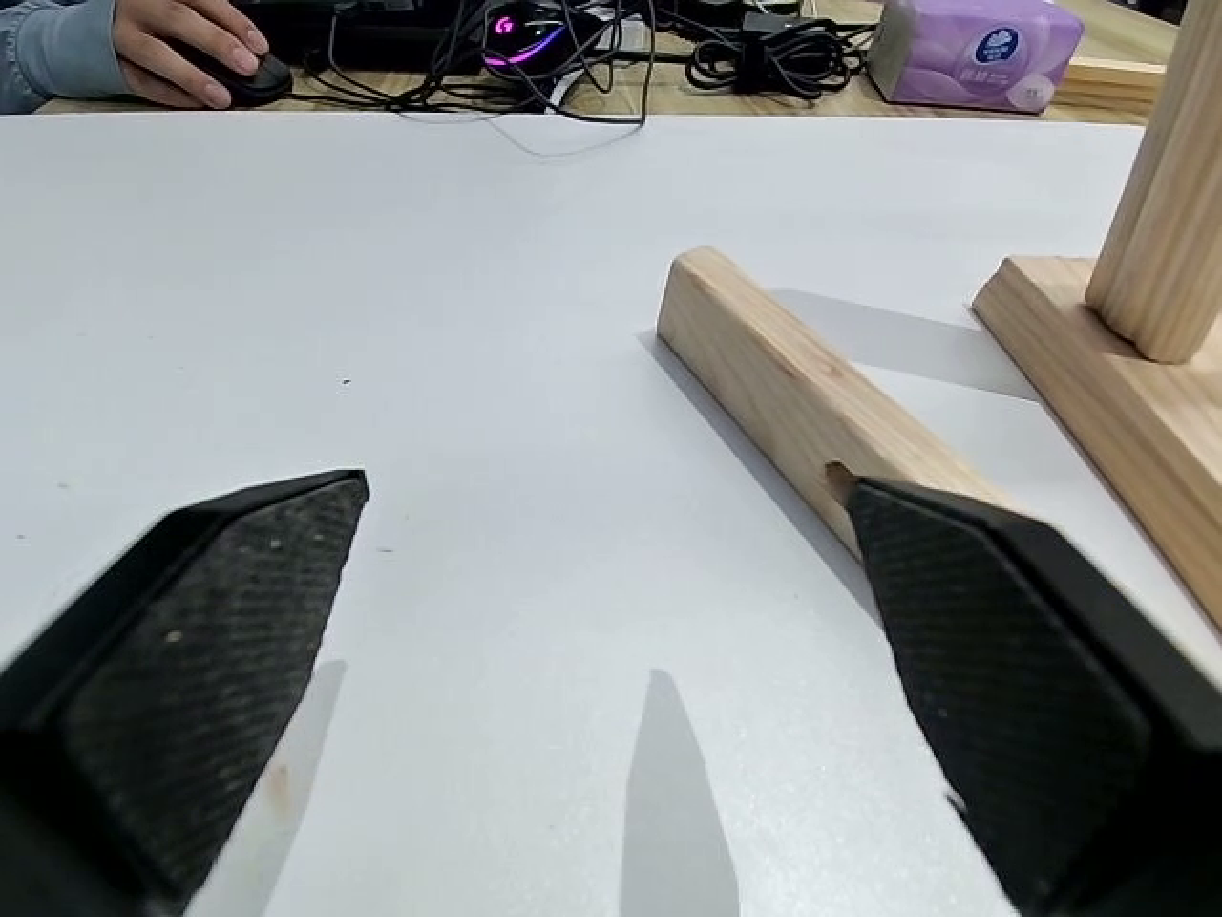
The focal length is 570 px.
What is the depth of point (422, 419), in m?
0.203
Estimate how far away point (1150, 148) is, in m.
0.178
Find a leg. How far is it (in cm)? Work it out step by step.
Pixel: (802, 390)
Edge pixels: (777, 468), (859, 370)
Size in pixels = √((859 - 777)² + (468 - 370)²) = 128 px
Real size ≈ 3.8 cm
Depth = focal length · real size / size in pixels = 570 · 3.8 / 128 = 16.9 cm
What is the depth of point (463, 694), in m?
0.142
